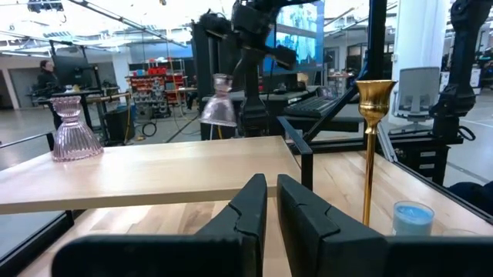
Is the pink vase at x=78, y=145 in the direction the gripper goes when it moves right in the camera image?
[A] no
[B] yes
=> A
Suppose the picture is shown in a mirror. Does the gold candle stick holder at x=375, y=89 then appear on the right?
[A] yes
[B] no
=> B
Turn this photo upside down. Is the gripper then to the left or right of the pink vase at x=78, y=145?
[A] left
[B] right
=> A
